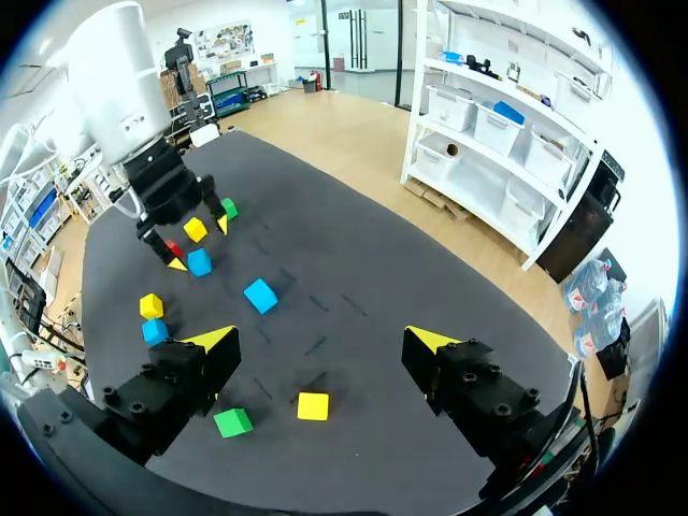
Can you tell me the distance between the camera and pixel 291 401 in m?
0.22

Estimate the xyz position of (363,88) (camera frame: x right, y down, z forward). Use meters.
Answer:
(0.533, -2.515, 2.854)

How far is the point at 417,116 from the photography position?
1154 millimetres

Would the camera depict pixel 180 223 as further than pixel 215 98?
No

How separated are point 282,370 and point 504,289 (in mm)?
1313

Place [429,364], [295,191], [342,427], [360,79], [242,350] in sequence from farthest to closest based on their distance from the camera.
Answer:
[360,79]
[295,191]
[242,350]
[342,427]
[429,364]

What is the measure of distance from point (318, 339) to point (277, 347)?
0.05 metres

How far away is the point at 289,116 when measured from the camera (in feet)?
8.25

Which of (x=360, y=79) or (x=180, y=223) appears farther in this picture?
(x=360, y=79)

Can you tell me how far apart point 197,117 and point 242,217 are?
7.420ft

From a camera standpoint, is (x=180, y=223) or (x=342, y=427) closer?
(x=342, y=427)

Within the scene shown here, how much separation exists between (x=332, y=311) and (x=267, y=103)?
3782mm

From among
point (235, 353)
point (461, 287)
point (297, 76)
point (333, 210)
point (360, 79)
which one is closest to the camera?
point (235, 353)

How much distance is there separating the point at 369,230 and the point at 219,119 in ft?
11.47

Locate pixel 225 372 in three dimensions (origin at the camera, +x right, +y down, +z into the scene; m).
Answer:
(-0.046, 0.055, 0.083)

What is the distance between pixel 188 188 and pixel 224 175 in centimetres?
36.4

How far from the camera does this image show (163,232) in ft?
1.32

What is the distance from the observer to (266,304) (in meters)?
0.28

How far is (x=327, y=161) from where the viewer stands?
1.80 meters

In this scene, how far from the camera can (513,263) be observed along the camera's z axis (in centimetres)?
110.5

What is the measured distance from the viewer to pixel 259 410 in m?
0.21

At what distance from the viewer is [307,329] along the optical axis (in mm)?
280

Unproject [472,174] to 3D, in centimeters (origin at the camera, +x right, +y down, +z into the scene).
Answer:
(106.0, -56.2, 137.8)
